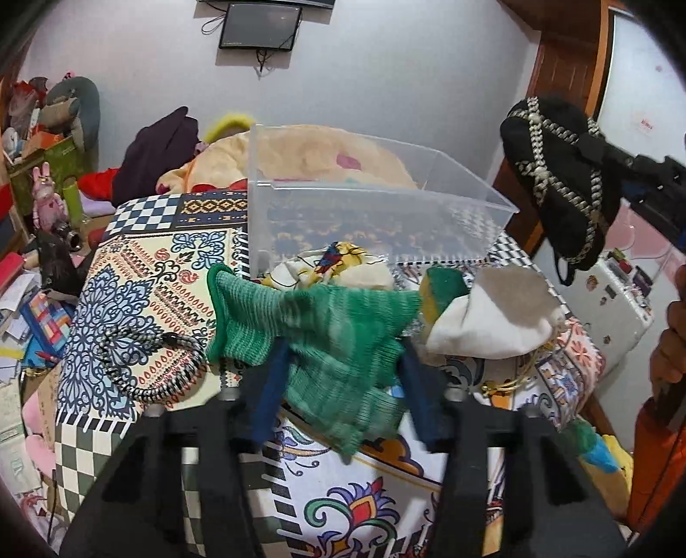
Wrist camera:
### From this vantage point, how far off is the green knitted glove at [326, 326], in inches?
4.1 in

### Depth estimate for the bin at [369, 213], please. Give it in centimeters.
18.3 cm

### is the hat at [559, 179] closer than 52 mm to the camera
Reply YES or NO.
NO

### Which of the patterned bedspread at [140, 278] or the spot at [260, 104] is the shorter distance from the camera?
the patterned bedspread at [140, 278]

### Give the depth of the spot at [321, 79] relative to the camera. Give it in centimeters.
122.7 cm

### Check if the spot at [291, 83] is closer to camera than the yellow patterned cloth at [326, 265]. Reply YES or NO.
NO

